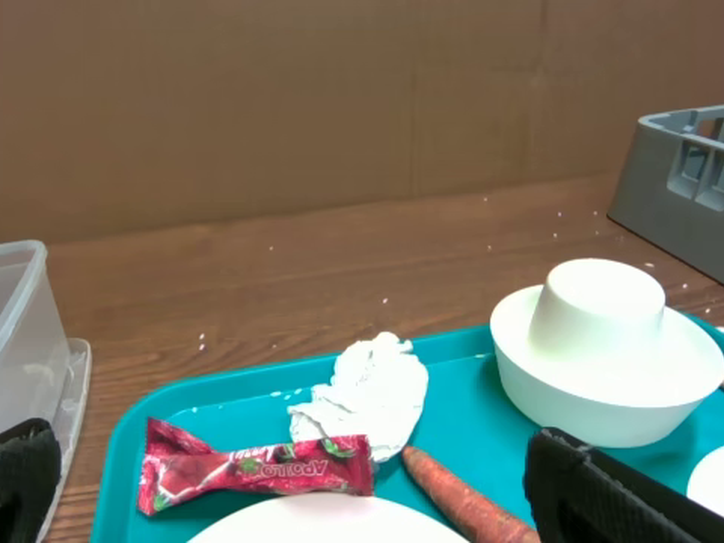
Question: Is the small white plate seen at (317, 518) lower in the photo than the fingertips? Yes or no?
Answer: Yes.

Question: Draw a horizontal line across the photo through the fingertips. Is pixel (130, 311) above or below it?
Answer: In the photo, pixel (130, 311) is above the fingertips.

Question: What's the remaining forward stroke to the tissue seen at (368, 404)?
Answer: The tissue seen at (368, 404) is 0.150 m ahead.

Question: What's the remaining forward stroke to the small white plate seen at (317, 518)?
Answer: The small white plate seen at (317, 518) is 0.096 m ahead.

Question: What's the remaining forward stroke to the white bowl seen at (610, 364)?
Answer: The white bowl seen at (610, 364) is 0.143 m ahead.

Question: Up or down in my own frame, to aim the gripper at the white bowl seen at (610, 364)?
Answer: In the gripper's frame, pointing straight at the white bowl seen at (610, 364) requires the gripper to move down.

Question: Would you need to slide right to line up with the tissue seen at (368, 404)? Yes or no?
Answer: yes

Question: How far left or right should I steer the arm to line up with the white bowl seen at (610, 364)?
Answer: About 0.170 m to the right, I think.

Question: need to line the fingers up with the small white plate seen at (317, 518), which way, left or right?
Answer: Right, that's it.

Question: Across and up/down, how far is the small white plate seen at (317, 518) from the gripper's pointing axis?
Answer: The sideways and vertical offset from the gripper's axis to the small white plate seen at (317, 518) is 0.012 m to the right and 0.147 m down.

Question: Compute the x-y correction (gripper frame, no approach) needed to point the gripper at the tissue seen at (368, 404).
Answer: To line the gripper up with the tissue seen at (368, 404) in its own frame, it should move 0.044 m to the right and 0.121 m down.

